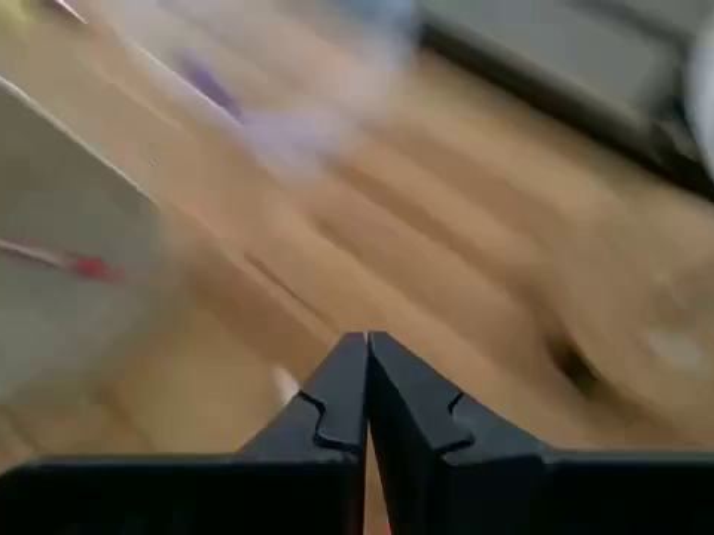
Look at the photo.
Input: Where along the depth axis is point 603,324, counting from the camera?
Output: 284 mm
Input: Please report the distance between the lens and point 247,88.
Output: 389 mm
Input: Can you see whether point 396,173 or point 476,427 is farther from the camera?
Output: Point 396,173
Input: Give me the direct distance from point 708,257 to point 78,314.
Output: 398 mm
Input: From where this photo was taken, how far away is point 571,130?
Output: 377 mm
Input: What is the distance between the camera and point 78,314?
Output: 307 mm
